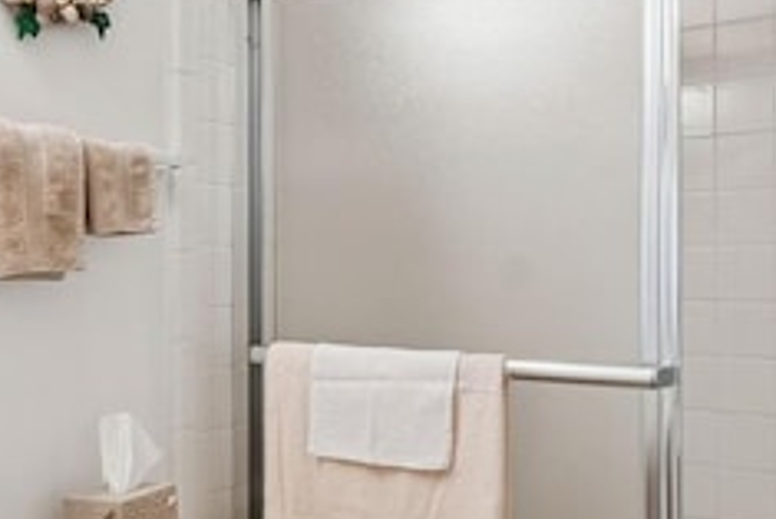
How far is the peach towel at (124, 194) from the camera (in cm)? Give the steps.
Edges: (120, 143), (120, 236)
True size ≈ 14.6 cm
Size in pixels = 236 − 143 = 93 px
Focal length ≈ 970 px
Depth = focal length × true size / size in pixels = 970 × 14.6 / 93 = 152.3 cm
